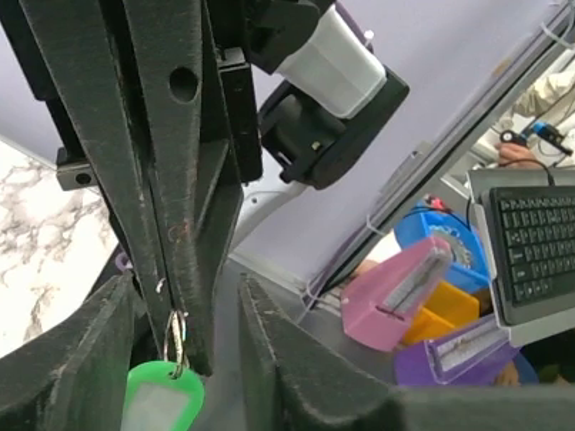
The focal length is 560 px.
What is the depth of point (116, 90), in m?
0.155
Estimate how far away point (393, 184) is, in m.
0.789
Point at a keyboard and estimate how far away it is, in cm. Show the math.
Location: (558, 249)
Endpoints: (552, 186), (565, 294)
Span in pixels = √((565 - 552)² + (294 - 186)²) = 109 px
Physical span ≈ 12.9 cm
Distance from the camera = focal length × physical span / span in pixels = 560 × 12.9 / 109 = 66.3 cm
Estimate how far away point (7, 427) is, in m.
0.057
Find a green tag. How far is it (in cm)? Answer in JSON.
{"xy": [163, 406], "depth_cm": 14.8}
